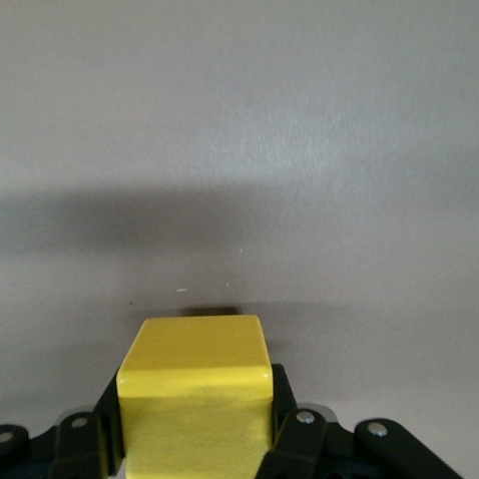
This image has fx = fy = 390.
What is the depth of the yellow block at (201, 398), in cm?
13.0
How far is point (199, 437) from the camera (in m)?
0.133
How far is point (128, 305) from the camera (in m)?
0.191
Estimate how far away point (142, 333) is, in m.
0.164
